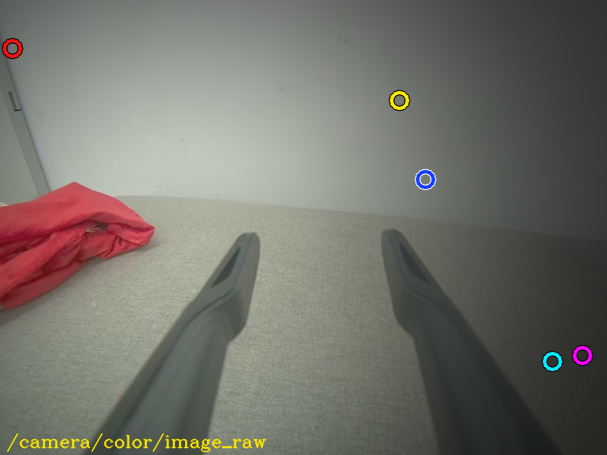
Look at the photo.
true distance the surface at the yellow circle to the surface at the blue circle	17.3 centimetres
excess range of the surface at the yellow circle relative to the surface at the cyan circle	32.1 centimetres
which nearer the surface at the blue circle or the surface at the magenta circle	The surface at the magenta circle
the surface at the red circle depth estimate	60.9 centimetres
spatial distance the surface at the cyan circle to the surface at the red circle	98.5 centimetres
